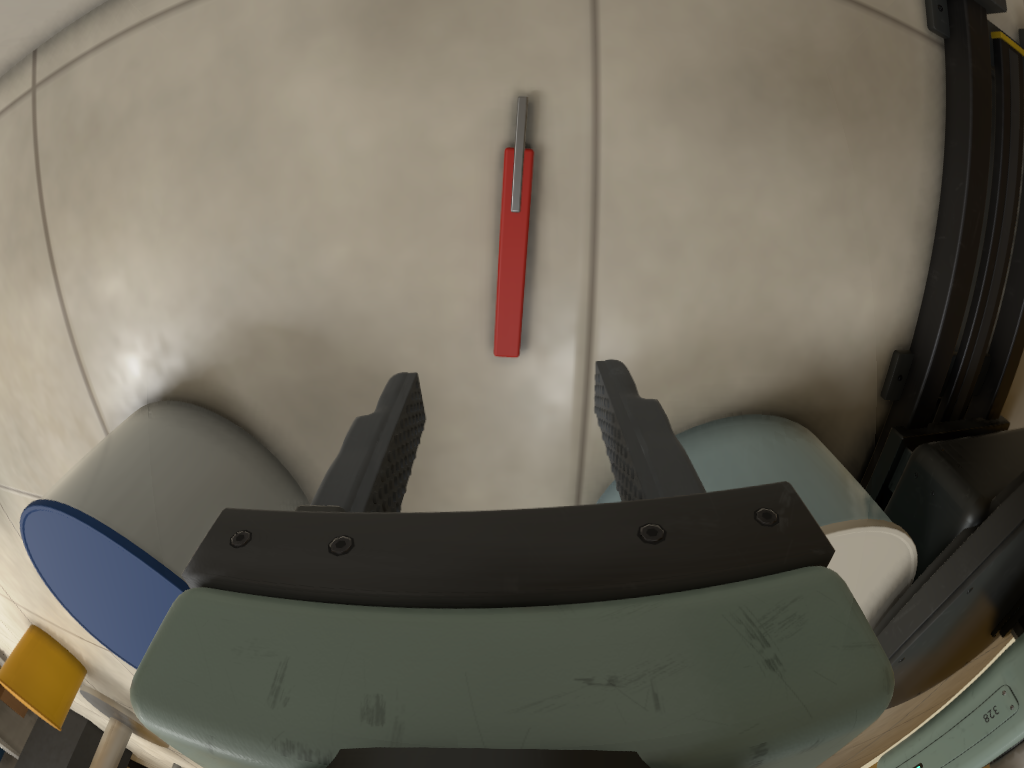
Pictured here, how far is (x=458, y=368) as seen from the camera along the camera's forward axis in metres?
0.404

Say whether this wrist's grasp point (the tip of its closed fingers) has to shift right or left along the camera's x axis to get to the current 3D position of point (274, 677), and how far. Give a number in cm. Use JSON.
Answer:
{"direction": "left", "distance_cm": 2.9}

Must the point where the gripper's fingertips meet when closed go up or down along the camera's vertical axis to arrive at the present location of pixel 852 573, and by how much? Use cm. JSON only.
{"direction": "down", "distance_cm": 15.6}

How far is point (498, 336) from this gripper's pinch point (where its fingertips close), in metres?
0.218

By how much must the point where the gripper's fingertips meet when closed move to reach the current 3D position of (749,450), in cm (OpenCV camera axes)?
(21.3, 5.7, 20.9)

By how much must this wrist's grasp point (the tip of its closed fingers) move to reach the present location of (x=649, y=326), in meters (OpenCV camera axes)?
(0.120, -0.052, 0.222)

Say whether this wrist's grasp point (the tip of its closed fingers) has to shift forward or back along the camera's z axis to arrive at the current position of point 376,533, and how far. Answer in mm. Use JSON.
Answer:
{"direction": "back", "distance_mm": 91}

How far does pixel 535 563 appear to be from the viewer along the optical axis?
2.58 inches

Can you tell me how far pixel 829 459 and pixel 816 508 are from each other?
4.04 inches

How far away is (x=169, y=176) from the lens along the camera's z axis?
0.313m

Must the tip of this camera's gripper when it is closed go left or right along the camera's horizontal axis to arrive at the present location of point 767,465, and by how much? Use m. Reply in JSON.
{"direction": "right", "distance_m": 0.219}

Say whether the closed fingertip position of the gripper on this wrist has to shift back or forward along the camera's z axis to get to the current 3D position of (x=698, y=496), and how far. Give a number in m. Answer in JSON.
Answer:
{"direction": "back", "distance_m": 0.089}

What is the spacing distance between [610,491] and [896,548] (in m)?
0.288

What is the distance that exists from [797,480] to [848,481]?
0.067 metres

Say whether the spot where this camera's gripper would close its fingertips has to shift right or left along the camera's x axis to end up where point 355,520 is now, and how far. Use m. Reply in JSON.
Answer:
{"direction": "left", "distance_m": 0.026}

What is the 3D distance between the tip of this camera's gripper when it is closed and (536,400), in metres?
0.256

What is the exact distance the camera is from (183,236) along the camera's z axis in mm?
340

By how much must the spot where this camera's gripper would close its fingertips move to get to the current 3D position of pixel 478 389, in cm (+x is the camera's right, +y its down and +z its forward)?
(-2.8, 0.2, 24.9)

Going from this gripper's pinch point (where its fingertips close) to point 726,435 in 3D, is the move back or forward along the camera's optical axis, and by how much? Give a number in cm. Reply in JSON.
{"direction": "forward", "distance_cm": 23.8}

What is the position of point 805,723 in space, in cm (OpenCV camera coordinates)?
(3.4, 4.0, 3.6)
